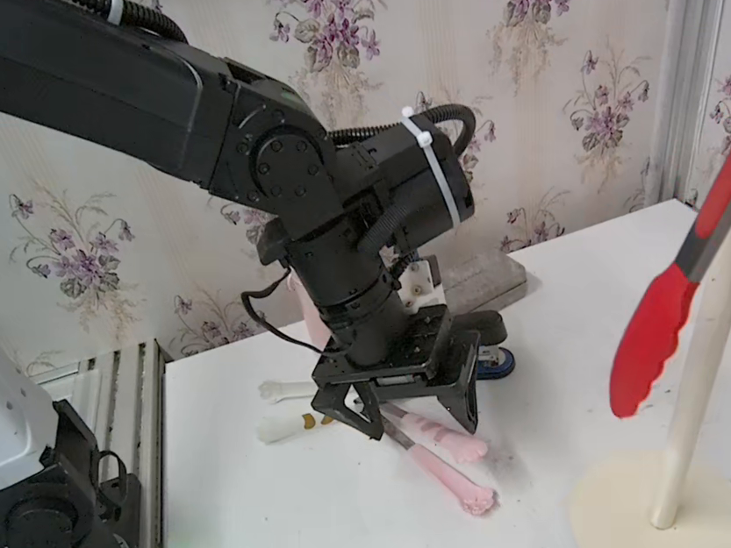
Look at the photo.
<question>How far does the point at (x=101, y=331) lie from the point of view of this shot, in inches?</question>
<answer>29.1 in</answer>
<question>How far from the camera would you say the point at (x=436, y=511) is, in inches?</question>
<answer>18.7 in</answer>
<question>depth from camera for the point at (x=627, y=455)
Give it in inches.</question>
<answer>19.0 in</answer>
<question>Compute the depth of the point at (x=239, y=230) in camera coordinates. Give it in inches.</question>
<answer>28.6 in</answer>
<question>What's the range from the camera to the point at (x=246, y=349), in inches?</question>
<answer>28.0 in</answer>
